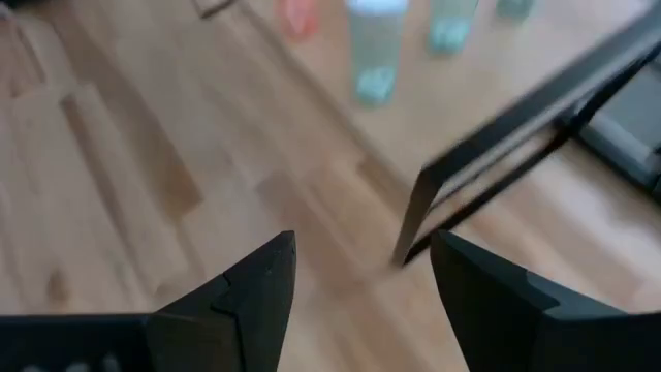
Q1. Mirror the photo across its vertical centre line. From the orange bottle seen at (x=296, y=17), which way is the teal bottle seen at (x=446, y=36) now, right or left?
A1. left

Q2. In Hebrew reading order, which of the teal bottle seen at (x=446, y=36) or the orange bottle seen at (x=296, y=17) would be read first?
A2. the teal bottle

